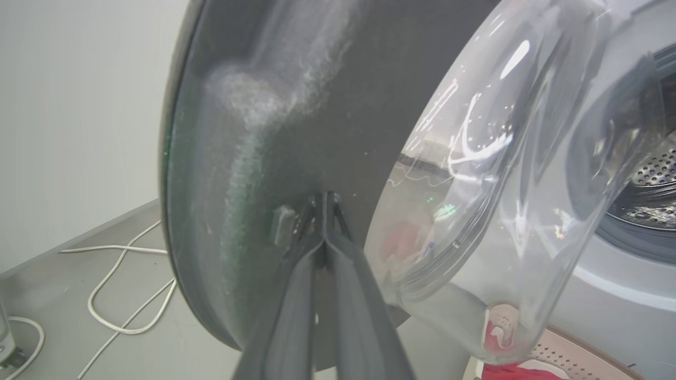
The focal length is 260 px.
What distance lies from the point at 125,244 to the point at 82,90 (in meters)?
0.42

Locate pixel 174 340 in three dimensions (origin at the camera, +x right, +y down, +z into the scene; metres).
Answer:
(-0.342, 0.336, 0.534)

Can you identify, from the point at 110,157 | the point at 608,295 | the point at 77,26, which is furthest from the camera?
the point at 110,157

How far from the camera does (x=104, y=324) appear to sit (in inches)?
21.36

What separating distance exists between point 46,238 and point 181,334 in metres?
0.46

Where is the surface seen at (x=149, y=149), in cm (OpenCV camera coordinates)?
(-51.7, -9.1, 70.5)

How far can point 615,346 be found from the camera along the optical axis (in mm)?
456

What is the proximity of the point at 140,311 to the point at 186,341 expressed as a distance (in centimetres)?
14.8

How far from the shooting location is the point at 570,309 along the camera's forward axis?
1.565 feet

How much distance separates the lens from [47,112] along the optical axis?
0.53m

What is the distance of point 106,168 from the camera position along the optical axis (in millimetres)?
655

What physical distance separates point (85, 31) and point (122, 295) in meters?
0.60

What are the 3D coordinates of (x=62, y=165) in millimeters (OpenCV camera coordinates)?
(-653, -40, 587)

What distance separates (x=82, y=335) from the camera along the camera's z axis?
522 mm

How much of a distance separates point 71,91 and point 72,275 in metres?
0.47

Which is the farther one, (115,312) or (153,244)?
(153,244)

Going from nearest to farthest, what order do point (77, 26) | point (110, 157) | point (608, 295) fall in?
point (608, 295)
point (77, 26)
point (110, 157)

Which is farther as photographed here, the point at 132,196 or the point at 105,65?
the point at 132,196

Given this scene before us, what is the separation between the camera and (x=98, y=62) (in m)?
0.55

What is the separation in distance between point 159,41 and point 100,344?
694 mm

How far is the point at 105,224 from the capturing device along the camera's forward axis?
2.353 feet

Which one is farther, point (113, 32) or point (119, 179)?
point (119, 179)

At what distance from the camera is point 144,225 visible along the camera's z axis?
0.79m
